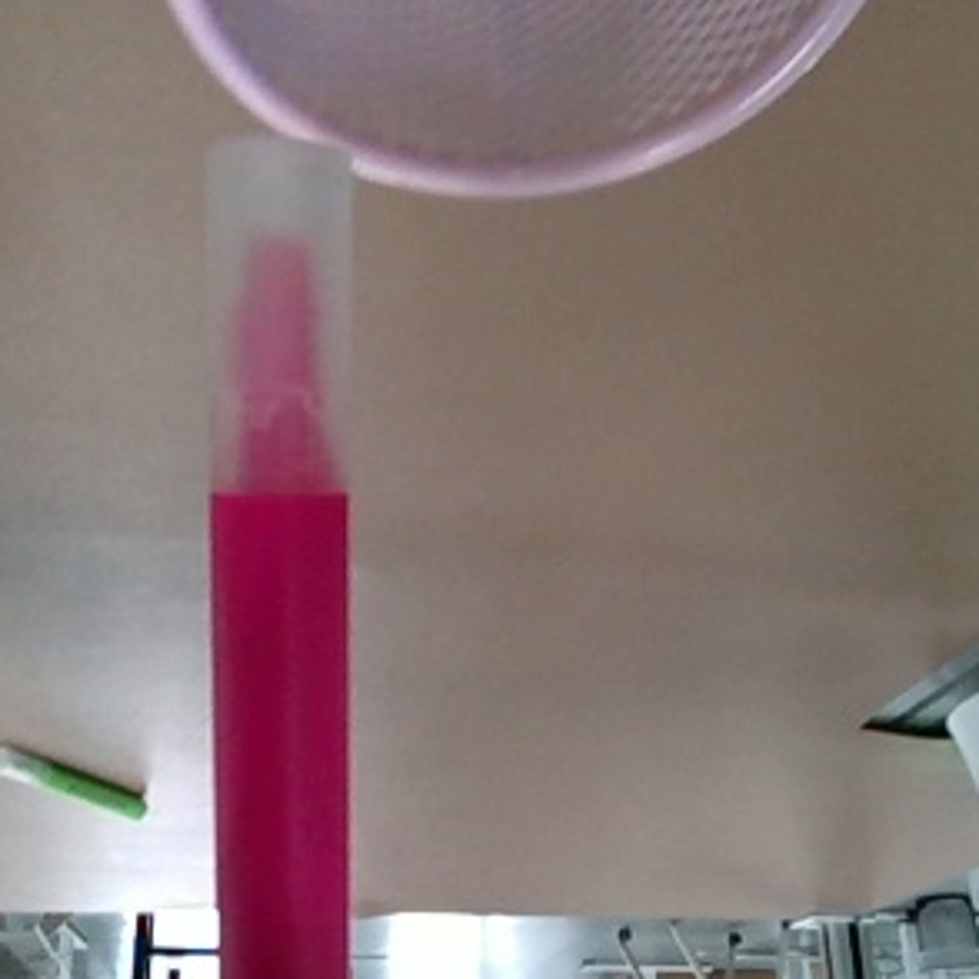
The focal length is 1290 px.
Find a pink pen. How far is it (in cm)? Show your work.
Position in the image: (284, 198)
Opposite edges: (218, 725), (347, 725)
Apparent size = 347 - 218 = 129 px
Real size ~ 1.5 cm
Distance from the camera = focal length * real size / apparent size = 1290 * 1.5 / 129 = 15.0 cm
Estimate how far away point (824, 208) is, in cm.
33.1
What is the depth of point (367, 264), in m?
0.353
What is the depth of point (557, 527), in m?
0.496
